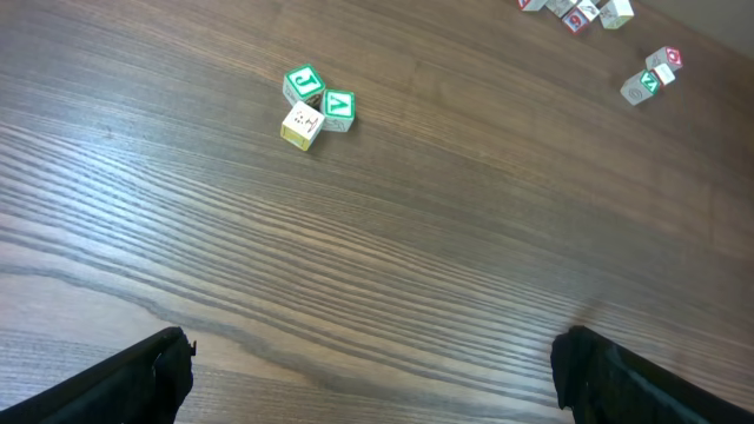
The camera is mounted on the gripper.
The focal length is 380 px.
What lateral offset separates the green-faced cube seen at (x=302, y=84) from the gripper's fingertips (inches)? left: 2.9 in
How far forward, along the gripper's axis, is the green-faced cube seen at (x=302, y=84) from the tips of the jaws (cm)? approximately 31.5 cm
